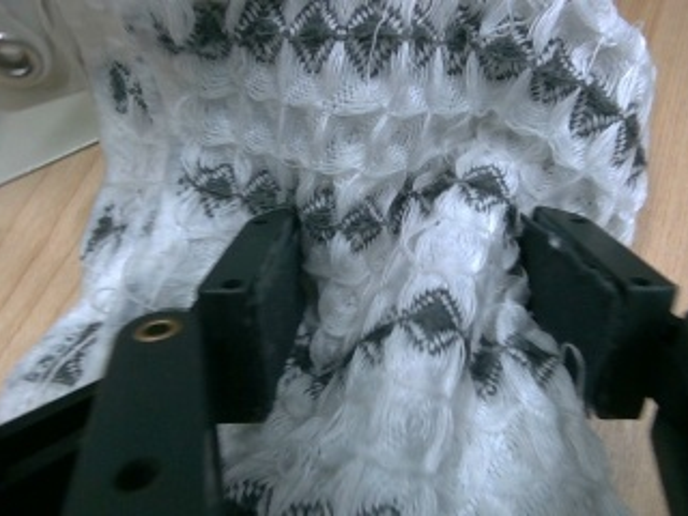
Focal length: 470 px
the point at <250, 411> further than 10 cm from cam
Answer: no
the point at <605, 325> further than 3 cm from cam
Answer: yes
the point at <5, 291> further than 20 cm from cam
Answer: no
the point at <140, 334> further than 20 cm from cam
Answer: no
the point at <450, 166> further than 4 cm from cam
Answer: yes
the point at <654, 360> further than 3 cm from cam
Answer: yes
